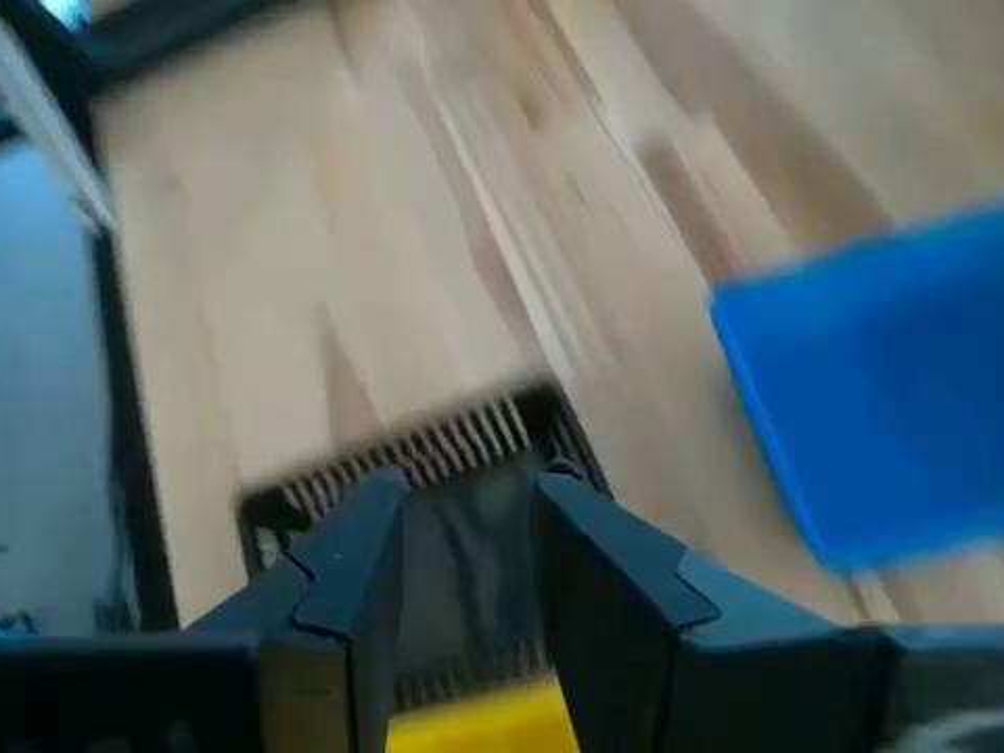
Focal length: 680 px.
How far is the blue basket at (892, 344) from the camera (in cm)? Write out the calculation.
Actual span ≈ 12.9 cm
Edge pixels: (882, 239), (964, 540)
Span in pixels = √((964 - 882)² + (540 - 239)²) = 312 px
Distance from the camera = focal length × actual span / span in pixels = 680 × 12.9 / 312 = 28.1 cm
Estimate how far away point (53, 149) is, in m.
0.45
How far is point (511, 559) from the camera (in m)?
0.31
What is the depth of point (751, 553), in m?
0.29
